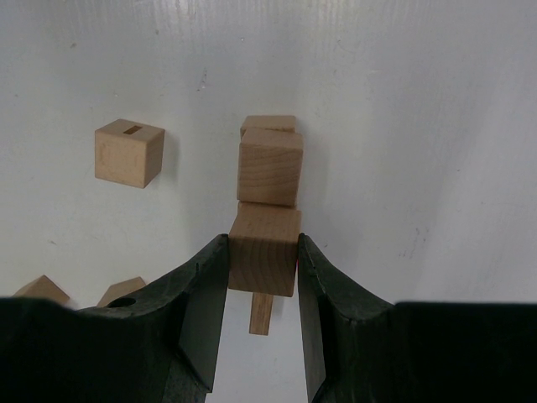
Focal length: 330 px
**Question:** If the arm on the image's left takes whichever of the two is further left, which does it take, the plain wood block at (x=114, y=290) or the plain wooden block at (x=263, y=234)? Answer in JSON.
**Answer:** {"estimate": "the plain wood block"}

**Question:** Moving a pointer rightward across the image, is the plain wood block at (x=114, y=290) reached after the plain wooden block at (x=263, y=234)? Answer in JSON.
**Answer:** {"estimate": "no"}

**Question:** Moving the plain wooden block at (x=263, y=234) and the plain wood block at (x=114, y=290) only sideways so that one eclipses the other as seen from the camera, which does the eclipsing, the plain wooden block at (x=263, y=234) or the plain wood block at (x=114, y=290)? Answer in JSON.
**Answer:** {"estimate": "the plain wooden block"}

